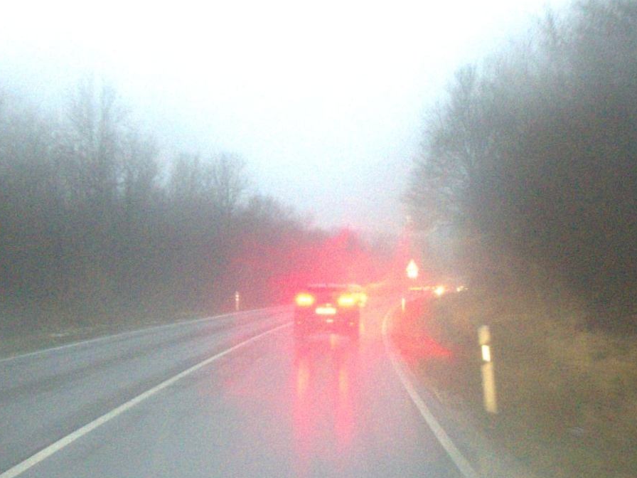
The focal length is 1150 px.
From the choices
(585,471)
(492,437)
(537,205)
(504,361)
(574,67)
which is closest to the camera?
(585,471)

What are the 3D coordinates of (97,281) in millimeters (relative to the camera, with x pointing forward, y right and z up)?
(52365, -10098, -1835)

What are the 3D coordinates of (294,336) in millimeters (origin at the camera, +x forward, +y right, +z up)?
(29801, -612, -2421)

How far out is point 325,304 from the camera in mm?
29744

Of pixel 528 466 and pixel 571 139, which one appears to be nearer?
pixel 528 466

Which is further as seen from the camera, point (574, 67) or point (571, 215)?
point (571, 215)

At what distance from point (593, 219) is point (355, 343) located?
717 centimetres

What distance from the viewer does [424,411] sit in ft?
47.1

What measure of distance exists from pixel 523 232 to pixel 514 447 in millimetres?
25074

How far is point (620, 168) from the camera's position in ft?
85.3

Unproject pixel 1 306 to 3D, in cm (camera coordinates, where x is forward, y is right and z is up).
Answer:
(4213, -1164, -235)

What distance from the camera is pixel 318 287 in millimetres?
29869

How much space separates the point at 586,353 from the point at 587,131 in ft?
36.6

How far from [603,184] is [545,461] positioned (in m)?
16.8

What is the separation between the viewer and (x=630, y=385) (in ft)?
56.3

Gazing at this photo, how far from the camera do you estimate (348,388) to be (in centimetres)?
2964

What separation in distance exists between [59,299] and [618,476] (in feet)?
147

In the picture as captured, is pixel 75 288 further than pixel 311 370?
Yes

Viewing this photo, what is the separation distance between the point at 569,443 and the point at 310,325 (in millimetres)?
18069

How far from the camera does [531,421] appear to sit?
13905 millimetres

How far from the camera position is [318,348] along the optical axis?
29.8 m

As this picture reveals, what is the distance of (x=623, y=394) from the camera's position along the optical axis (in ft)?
56.4

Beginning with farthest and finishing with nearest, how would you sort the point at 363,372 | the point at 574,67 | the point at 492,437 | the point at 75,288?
1. the point at 75,288
2. the point at 363,372
3. the point at 574,67
4. the point at 492,437
